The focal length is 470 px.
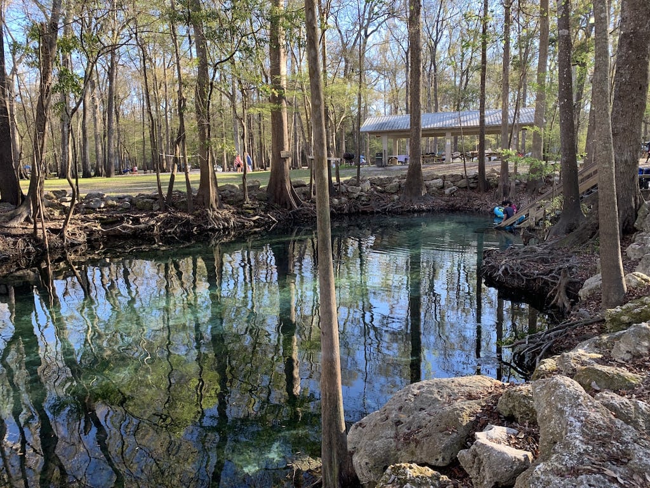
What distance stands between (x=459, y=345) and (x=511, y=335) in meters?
0.96

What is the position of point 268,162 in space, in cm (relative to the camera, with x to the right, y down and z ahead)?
(-520, -750, 4331)

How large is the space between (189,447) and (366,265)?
806cm

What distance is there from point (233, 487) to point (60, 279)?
29.7 ft

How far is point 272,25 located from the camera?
12.9m

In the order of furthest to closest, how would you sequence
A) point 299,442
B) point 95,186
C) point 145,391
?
point 95,186, point 145,391, point 299,442

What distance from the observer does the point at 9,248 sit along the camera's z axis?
1241 centimetres

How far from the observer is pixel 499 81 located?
118 feet

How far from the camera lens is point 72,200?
1312 centimetres

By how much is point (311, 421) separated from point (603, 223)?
392 cm

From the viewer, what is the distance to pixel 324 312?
3.33 meters

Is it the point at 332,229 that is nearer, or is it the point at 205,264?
the point at 205,264

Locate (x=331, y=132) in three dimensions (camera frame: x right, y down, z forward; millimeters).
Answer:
(284, -5242, 22000)

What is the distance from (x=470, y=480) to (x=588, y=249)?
749cm

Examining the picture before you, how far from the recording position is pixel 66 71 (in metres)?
11.0

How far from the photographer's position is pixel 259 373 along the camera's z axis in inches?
237

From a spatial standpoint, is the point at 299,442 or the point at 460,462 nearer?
the point at 460,462

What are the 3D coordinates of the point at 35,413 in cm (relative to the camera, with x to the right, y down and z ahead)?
(-315, 185, 509)

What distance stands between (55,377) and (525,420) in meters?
5.66

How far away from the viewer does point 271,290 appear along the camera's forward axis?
10039 millimetres

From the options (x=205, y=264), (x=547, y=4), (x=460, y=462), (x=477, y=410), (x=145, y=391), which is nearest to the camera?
(x=460, y=462)

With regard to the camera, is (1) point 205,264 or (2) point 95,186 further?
(2) point 95,186

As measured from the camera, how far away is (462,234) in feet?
52.4
